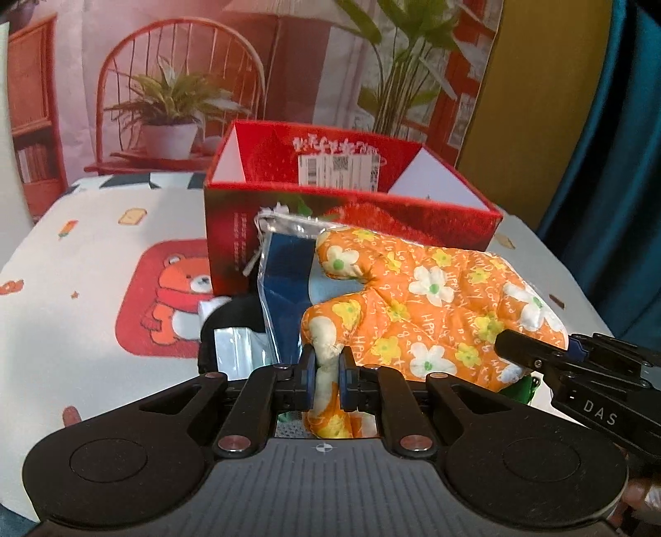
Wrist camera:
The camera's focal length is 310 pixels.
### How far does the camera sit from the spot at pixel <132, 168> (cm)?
60.7cm

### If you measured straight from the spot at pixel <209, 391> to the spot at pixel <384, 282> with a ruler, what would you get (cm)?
13.5cm

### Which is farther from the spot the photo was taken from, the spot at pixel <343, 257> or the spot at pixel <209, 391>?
The spot at pixel <343, 257>

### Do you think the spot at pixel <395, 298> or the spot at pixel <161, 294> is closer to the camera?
The spot at pixel <395, 298>

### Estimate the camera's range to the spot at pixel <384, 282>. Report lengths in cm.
19.2cm

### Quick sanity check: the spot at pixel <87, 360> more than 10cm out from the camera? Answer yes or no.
Yes

